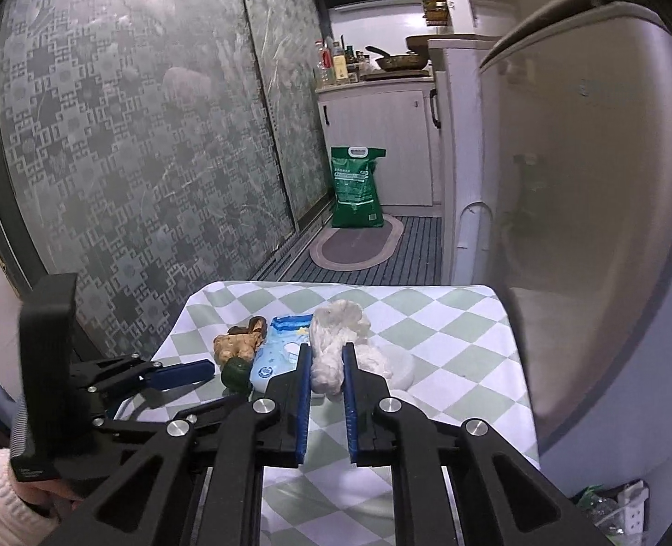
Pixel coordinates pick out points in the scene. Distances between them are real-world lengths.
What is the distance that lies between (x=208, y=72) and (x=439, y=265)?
1.06m

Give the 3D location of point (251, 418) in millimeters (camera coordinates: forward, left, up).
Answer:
(67, 23, -39)

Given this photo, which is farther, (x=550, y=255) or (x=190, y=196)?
(x=190, y=196)

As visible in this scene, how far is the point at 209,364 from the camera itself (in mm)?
207

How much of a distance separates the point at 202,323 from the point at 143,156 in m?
0.50

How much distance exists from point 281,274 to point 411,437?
41.38 inches

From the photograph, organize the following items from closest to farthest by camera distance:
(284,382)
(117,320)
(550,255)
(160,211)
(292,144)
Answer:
(284,382)
(550,255)
(117,320)
(160,211)
(292,144)

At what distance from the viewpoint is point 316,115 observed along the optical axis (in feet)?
4.46

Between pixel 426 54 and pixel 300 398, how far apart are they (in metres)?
0.69

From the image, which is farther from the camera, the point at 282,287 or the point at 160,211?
the point at 160,211

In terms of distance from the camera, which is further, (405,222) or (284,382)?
(405,222)

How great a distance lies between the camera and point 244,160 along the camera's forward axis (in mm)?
844

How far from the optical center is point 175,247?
62.3 cm

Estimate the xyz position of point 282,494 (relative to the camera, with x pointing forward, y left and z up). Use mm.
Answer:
(119, 29, -122)

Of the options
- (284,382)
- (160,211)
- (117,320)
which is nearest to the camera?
(284,382)

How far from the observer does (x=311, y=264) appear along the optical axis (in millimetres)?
1204

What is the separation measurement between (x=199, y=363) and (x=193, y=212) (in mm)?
590

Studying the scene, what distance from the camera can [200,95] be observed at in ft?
2.01

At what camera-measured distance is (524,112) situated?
15.3 cm

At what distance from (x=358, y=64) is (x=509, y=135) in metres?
1.40

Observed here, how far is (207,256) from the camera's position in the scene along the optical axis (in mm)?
735

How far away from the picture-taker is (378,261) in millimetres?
1149

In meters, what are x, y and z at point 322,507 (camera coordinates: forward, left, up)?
(0.113, 0.006, -0.126)
